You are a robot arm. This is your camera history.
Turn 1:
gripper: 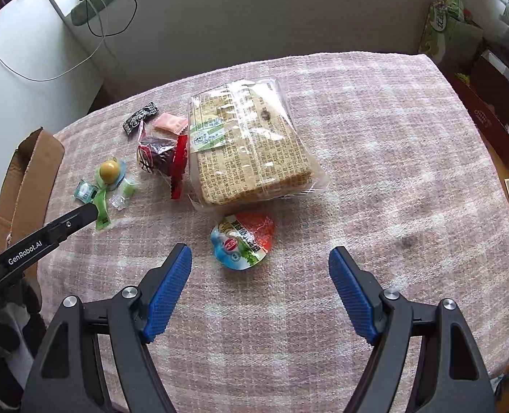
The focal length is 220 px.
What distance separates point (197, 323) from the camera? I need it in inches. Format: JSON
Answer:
{"value_in": 6.1}
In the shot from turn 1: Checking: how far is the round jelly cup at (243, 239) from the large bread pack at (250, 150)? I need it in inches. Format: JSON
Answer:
{"value_in": 2.5}
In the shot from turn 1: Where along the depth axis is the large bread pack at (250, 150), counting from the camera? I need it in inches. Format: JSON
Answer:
{"value_in": 6.1}
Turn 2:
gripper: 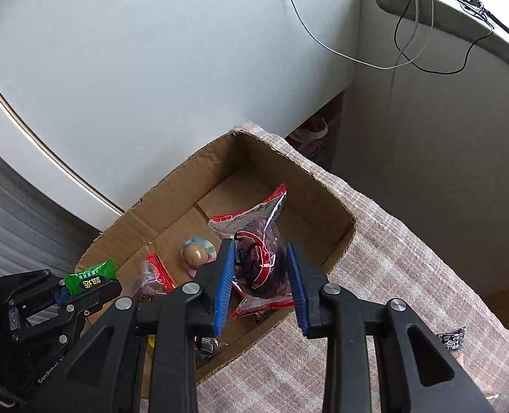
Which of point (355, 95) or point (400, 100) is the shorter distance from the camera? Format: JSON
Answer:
{"value": "point (400, 100)"}
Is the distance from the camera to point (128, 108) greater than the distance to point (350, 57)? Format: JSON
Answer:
{"value": false}
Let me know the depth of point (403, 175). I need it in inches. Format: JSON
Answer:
{"value_in": 22.5}
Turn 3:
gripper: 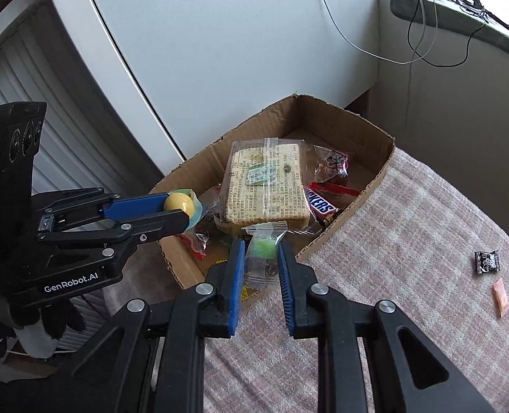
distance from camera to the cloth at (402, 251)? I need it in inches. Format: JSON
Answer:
{"value_in": 8.0}
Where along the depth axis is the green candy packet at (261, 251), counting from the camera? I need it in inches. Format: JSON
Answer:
{"value_in": 4.9}
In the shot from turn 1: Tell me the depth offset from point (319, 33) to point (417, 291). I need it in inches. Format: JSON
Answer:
{"value_in": -14.1}
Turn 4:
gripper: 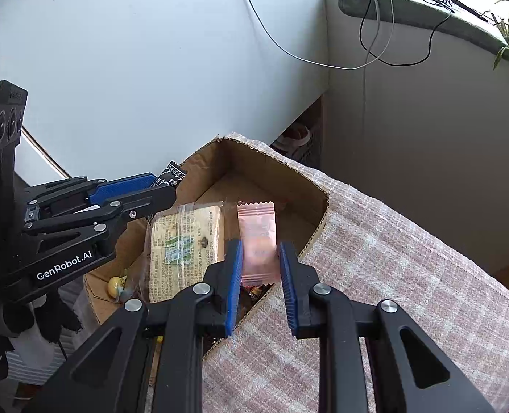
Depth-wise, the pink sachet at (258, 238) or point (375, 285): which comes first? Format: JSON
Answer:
{"value": "pink sachet at (258, 238)"}
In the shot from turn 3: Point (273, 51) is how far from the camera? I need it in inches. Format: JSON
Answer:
{"value_in": 11.7}
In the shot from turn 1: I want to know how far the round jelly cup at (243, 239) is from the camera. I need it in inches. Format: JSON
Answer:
{"value_in": 6.1}
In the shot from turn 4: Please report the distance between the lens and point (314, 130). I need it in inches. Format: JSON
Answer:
{"value_in": 27.2}
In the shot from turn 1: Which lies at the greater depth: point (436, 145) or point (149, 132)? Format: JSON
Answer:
{"value": "point (149, 132)"}
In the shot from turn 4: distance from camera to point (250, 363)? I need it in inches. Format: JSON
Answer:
{"value_in": 7.5}
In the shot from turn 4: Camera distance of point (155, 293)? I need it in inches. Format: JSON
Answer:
{"value_in": 7.3}
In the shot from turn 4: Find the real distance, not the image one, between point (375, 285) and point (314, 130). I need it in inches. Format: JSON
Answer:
{"value_in": 23.5}
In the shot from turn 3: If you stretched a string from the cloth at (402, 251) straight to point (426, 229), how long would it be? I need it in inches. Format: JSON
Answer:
{"value_in": 1.8}
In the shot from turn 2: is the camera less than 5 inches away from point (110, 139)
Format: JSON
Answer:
{"value": false}
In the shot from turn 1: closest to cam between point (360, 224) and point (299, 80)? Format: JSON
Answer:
{"value": "point (360, 224)"}
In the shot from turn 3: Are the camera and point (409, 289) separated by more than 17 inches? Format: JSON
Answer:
{"value": false}
